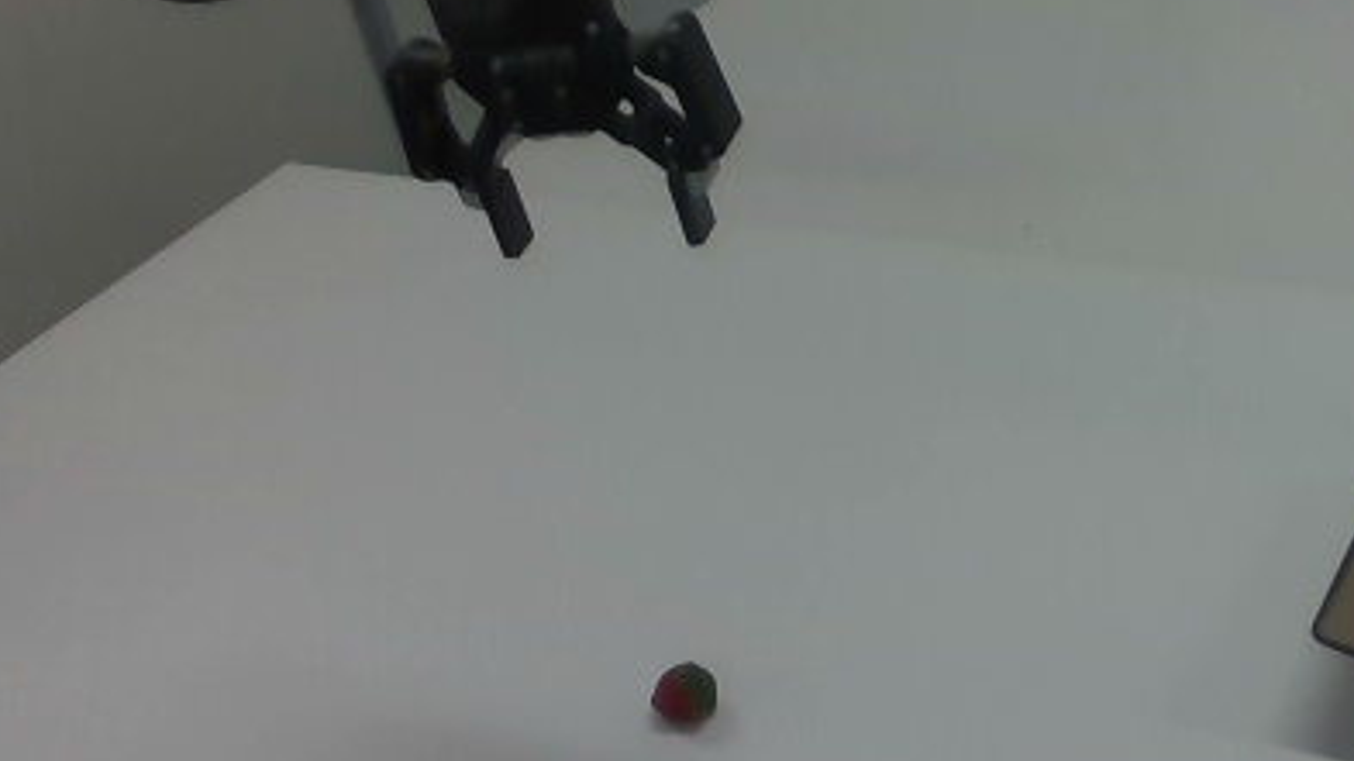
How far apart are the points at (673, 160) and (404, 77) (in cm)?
12.3
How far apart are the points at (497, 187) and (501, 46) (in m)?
0.103
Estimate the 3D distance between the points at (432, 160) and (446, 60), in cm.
4.8
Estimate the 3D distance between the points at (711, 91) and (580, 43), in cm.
5.9
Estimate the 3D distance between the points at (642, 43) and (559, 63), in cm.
3.8
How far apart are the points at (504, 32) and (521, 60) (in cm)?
3.7
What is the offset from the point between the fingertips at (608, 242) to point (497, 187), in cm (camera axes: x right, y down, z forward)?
-4.9, -2.5, -0.9
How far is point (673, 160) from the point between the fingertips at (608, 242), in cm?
7.0
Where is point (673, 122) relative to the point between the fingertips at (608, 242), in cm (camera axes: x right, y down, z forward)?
3.5, -5.1, -3.7
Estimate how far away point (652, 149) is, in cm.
91.0
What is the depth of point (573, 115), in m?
0.909
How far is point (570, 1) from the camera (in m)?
0.866
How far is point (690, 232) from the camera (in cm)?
93.4
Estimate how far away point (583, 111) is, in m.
0.899
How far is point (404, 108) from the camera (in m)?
0.924
